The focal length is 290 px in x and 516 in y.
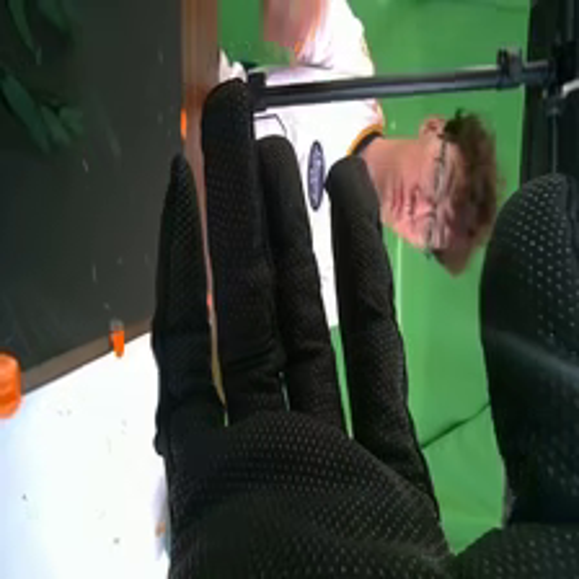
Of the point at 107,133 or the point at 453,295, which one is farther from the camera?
the point at 453,295

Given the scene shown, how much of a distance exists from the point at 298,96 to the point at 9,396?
0.396m

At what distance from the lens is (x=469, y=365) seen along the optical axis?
3.877 ft

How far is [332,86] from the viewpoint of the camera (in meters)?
0.445

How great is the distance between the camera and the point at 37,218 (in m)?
0.161

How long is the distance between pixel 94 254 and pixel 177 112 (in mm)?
146

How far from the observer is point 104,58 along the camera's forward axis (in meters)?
0.211

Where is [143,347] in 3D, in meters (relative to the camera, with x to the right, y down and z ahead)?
(-0.130, 0.030, 0.254)

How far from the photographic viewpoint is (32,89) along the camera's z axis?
15.9 centimetres

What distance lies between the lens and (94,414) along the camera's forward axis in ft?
0.659

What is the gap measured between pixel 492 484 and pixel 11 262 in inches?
59.16

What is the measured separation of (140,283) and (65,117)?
0.091m

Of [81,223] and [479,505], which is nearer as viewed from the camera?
[81,223]

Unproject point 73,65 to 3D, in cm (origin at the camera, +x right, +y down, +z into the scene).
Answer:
(-14.0, -8.0, 18.5)

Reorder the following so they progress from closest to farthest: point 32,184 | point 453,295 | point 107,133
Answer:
point 32,184
point 107,133
point 453,295

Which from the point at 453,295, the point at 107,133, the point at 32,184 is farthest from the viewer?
the point at 453,295

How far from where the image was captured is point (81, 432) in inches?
7.48

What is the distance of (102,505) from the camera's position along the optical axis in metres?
0.208

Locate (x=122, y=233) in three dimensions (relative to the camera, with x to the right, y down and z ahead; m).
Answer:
(-0.133, -0.024, 0.227)

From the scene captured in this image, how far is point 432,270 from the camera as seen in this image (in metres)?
1.184

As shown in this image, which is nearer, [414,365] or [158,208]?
[158,208]

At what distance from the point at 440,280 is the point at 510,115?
1.565 feet

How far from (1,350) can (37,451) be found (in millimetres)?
38
